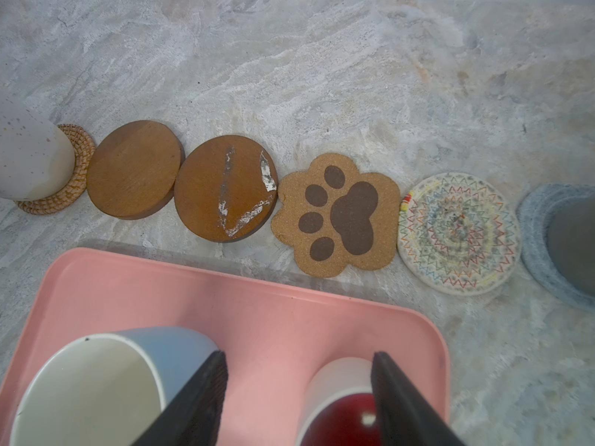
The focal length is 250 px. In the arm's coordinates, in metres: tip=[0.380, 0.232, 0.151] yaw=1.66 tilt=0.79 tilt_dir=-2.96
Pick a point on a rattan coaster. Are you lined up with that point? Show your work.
Rattan coaster: at (82, 162)
Spot straight below the gripper: (318, 335)
Offset right in the image ≈ -0.273 m
Offset up in the image ≈ 0.173 m
Image right, in the arm's axes = (cos(yaw), sin(yaw)) = (cos(1.66), sin(1.66)) = (-0.089, 0.996)
Image up, in the arm's axes = (-sin(yaw), cos(yaw)) = (-0.996, -0.089)
Move = offset right * image right + offset up * image up = -0.273 * (-0.089, 0.996) + 0.173 * (-0.996, -0.089) = (-0.148, -0.287) m
New position = tip + move = (0.380, 0.232) + (-0.148, -0.287) = (0.232, -0.055) m
Length of the move = sqrt((-0.148)^2 + (-0.287)^2) = 0.323 m
Lined up (within 0.02 m)? 0.323 >= 0.02, so no
